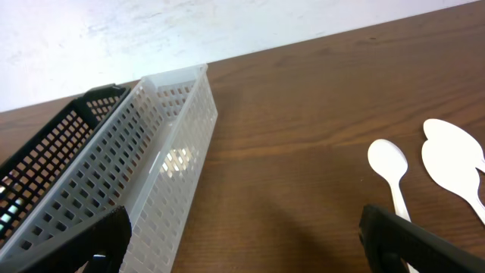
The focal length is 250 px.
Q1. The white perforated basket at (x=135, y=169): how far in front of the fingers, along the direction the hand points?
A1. 9 inches.

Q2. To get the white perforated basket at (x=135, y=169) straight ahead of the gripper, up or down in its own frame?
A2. Down.

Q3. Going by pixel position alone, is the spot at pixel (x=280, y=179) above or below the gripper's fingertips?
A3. Above.

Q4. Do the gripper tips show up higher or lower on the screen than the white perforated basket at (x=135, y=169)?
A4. Lower.

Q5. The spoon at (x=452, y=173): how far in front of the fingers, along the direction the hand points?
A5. 5 inches.

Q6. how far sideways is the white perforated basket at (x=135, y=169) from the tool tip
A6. Left: 6 inches.

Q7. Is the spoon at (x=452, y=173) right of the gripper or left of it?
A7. Right.

